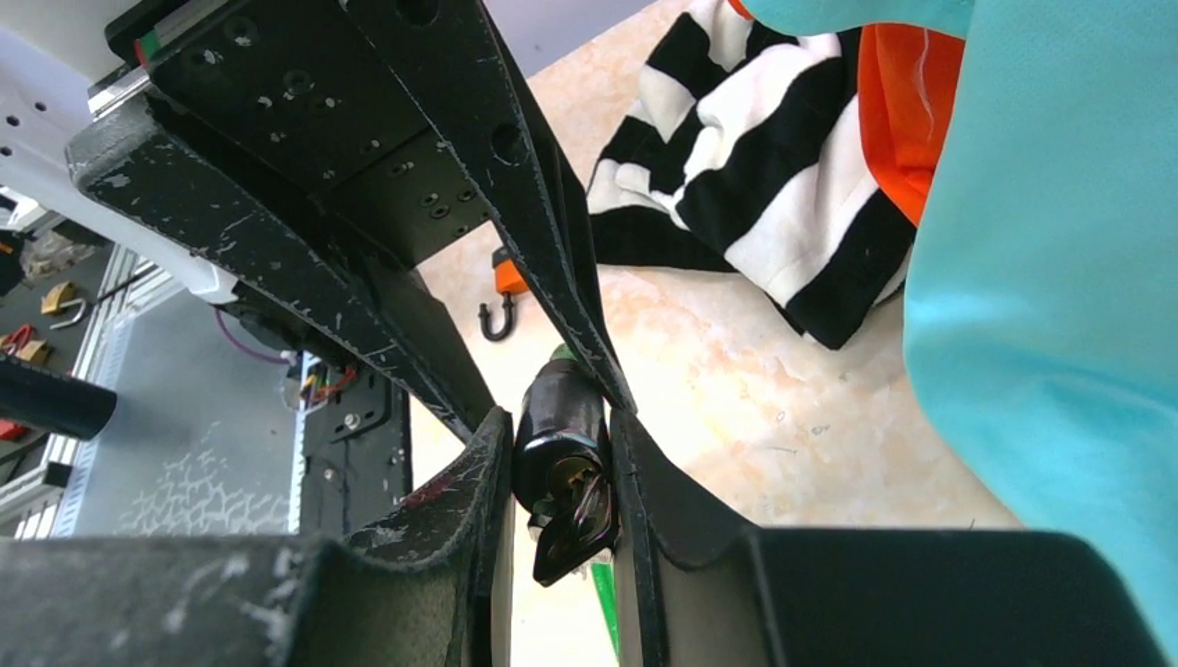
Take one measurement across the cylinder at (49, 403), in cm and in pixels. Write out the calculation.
True size ~ 6.7 cm
Edge pixels: (41, 429), (60, 374)
Size in the image = sqrt((60 - 41)**2 + (429 - 374)**2) = 58 px
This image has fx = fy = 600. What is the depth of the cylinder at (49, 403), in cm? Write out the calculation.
Depth = focal length * true size / size in the image = 600 * 6.7 / 58 = 69.3 cm
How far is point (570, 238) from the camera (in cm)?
17.1
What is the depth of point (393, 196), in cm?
15.8
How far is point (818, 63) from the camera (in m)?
0.380
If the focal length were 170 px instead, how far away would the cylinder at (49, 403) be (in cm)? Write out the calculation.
Depth = focal length * true size / size in the image = 170 * 6.7 / 58 = 19.6 cm
